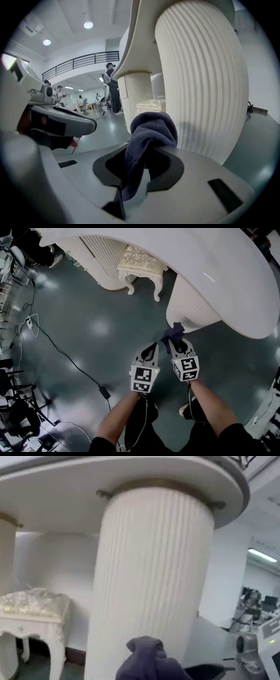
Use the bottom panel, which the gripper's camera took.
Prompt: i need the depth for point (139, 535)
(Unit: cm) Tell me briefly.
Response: Roughly 28.0 centimeters from the viewpoint.

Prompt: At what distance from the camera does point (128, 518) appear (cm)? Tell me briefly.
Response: Somewhere near 29.0 centimeters.

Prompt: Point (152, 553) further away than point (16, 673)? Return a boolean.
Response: False

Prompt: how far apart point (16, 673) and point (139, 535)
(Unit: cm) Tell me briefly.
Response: Looks like 81.9 centimeters.

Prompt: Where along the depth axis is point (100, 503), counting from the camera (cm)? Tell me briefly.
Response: Close to 40.5 centimeters.

